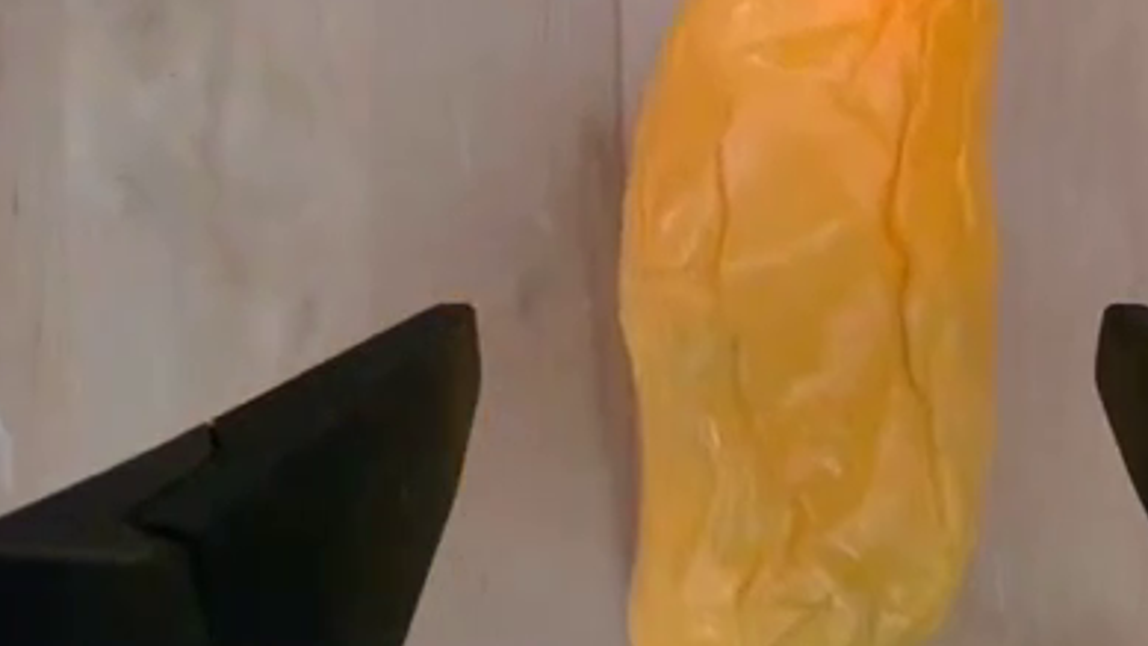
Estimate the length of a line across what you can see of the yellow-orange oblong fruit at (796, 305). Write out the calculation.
Physical size ~ 4.9 cm
Opposite edges: (620, 302), (989, 310)
Apparent size = sqrt((989 - 620)**2 + (310 - 302)**2) = 369 px
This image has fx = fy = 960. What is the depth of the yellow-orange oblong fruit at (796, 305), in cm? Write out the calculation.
Distance from the camera = focal length * physical size / apparent size = 960 * 4.9 / 369 = 12.7 cm
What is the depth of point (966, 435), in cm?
12.6
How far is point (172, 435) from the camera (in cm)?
16.1
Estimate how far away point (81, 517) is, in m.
0.061
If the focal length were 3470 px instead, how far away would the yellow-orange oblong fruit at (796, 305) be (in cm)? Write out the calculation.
Distance from the camera = focal length * physical size / apparent size = 3470 * 4.9 / 369 = 46.1 cm
